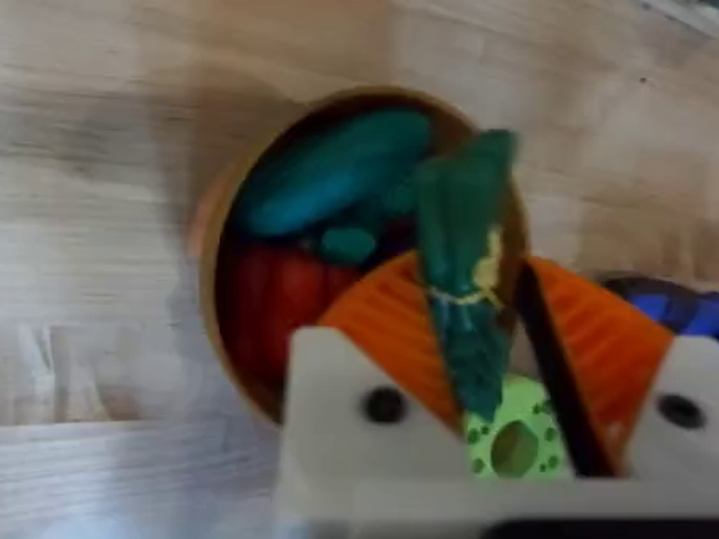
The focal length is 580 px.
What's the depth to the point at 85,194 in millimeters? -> The camera is separated from the point at 85,194 by 264 millimetres.
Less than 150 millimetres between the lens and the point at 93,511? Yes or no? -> No.
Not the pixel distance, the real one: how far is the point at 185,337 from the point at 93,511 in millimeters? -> Going straight from the point at 185,337 to the point at 93,511 covers 90 millimetres.
